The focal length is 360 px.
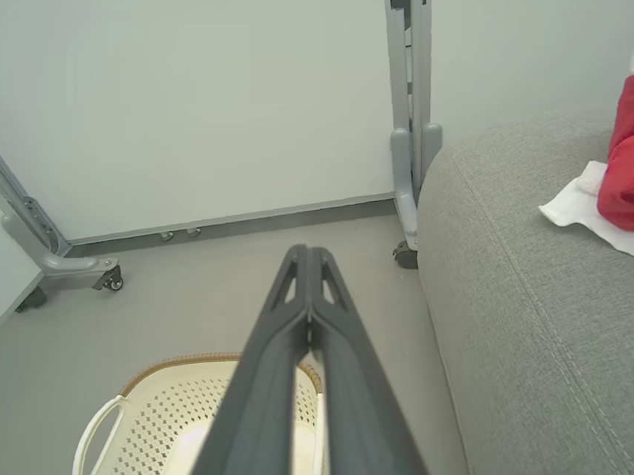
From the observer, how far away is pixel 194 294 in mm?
848

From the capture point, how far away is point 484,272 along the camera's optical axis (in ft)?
1.13

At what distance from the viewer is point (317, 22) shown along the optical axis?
66.1 centimetres

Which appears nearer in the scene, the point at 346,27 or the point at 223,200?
the point at 346,27

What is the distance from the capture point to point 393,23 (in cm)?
66.5

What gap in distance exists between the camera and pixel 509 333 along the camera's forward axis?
29.8 centimetres

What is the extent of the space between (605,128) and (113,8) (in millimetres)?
806

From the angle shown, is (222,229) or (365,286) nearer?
(365,286)

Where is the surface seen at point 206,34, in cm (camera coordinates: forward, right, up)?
(67.2, -21.3, 39.5)

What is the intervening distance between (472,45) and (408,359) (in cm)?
58.9

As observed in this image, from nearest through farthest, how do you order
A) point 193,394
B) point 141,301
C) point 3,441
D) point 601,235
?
point 601,235, point 193,394, point 3,441, point 141,301

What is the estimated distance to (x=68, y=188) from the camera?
35.08 inches

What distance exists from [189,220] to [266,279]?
28.8 cm

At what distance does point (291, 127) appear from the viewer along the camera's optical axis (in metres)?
0.79

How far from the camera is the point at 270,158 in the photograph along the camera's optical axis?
834mm

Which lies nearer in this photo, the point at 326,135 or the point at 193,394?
the point at 193,394

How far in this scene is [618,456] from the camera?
20.9 centimetres

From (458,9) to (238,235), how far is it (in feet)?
2.34

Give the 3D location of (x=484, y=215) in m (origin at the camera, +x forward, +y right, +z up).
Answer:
(0.379, 0.172, 0.023)

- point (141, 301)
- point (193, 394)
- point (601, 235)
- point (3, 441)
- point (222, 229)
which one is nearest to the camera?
point (601, 235)

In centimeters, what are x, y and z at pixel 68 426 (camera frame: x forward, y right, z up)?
(64.1, -46.0, -35.1)

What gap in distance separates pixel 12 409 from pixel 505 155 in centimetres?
98.1

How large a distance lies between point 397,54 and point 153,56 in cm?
48.7
